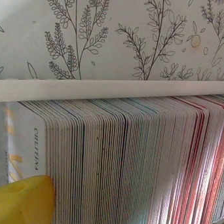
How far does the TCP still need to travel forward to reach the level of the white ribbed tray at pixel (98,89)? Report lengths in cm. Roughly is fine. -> 3
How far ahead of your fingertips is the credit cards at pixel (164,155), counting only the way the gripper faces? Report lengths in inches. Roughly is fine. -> 1
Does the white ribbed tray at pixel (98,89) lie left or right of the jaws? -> left
